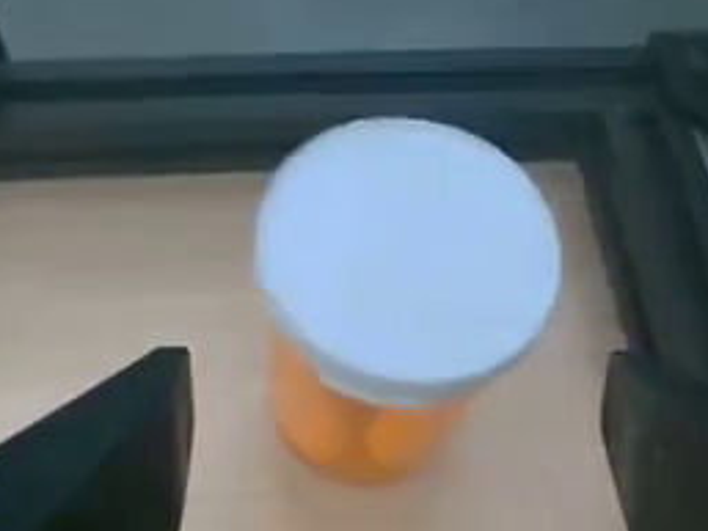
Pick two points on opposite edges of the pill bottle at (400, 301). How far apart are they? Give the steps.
Physical size ≈ 4.3 cm
Edge pixels: (265, 301), (555, 301)
Size in the image = 555 − 265 = 290 px
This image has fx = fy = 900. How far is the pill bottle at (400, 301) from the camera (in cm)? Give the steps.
Depth = focal length × physical size ÷ size in the image = 900 × 4.3 ÷ 290 = 13.3 cm
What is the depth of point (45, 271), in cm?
20.1
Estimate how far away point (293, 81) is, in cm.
20.5
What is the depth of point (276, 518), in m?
0.177
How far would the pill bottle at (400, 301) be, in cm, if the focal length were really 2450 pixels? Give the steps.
Depth = focal length × physical size ÷ size in the image = 2450 × 4.3 ÷ 290 = 36.3 cm
